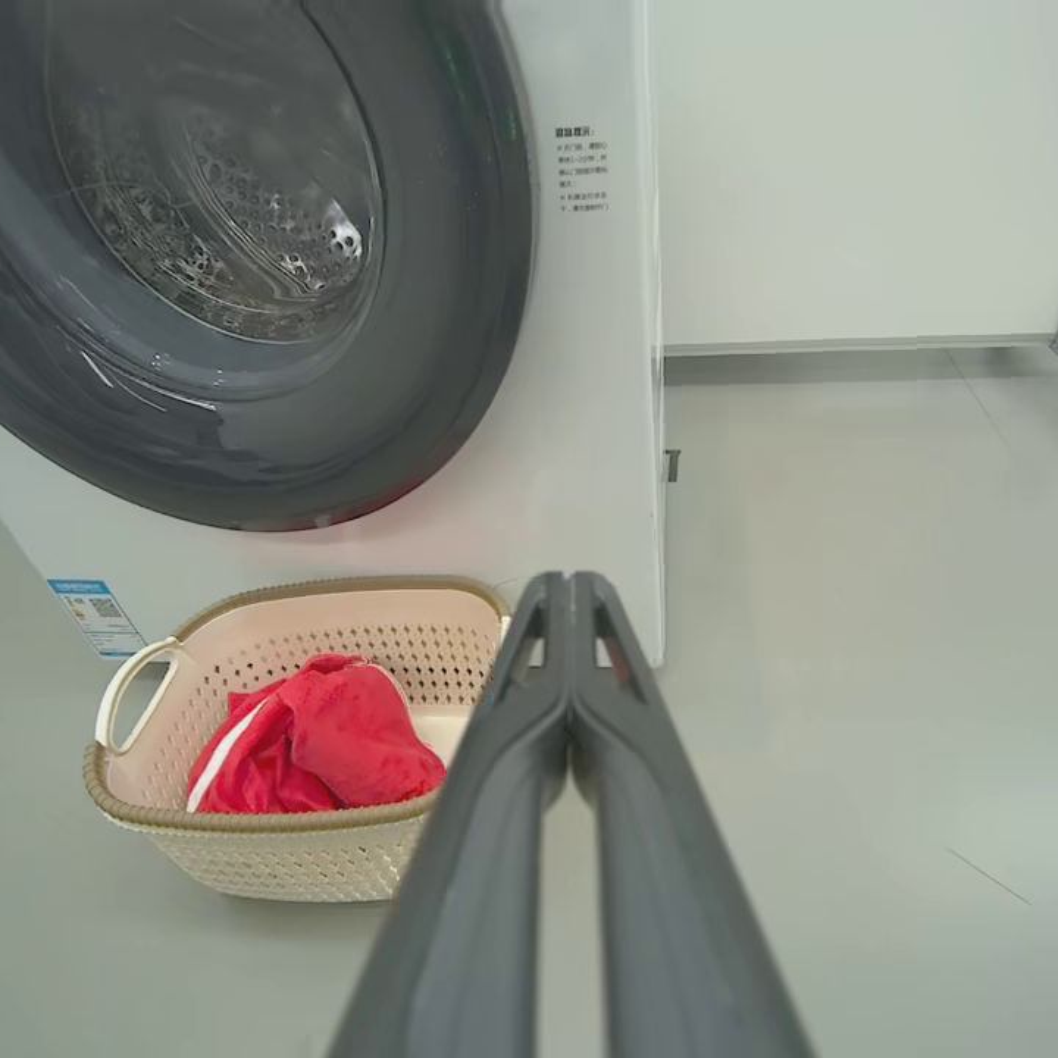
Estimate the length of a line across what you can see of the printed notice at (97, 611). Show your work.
True size ≈ 9.3 cm
Endpoints: (75, 580), (129, 657)
Apparent size = √((129 - 75)² + (657 - 580)²) = 94 px
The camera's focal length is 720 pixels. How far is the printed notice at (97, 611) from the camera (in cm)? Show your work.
Distance = focal length × true size / apparent size = 720 × 9.3 / 94 = 71.2 cm
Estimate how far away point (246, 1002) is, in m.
0.464
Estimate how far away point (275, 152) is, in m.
0.440
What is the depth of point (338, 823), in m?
0.410
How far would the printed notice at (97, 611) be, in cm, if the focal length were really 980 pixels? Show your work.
Distance = focal length × true size / apparent size = 980 × 9.3 / 94 = 97.0 cm
